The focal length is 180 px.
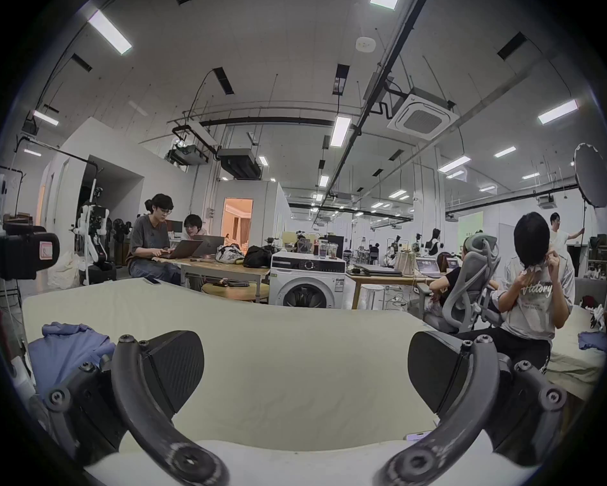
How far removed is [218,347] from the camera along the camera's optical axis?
52.5cm

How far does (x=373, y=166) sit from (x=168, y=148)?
331.66 inches

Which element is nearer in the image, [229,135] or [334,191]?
[229,135]

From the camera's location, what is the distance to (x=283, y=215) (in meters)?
7.796

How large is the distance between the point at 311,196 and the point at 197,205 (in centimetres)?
511.1

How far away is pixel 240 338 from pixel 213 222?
6292 millimetres

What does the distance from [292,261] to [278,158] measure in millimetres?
7706

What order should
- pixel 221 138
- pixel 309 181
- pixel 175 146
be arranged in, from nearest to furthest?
pixel 175 146
pixel 221 138
pixel 309 181

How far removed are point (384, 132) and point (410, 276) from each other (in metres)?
6.082

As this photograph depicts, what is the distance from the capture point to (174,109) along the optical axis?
4104 mm

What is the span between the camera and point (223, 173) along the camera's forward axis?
6229mm

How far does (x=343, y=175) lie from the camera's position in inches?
330.42

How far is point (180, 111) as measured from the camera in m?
4.255

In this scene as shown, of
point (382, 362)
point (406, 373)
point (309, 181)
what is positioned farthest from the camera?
point (309, 181)

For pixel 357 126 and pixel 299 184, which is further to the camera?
pixel 299 184

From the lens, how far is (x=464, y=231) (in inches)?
148.41

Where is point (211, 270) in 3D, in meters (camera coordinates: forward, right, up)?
(1.319, -0.731, -0.216)

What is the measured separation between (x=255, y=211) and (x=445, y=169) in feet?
20.450

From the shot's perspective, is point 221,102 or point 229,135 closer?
point 221,102

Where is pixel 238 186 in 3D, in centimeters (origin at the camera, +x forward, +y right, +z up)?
(619.4, -236.9, 204.1)

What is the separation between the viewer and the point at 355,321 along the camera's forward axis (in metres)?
0.905

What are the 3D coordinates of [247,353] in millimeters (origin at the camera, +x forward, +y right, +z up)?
(526, -189, -371)

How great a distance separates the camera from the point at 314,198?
855.3cm
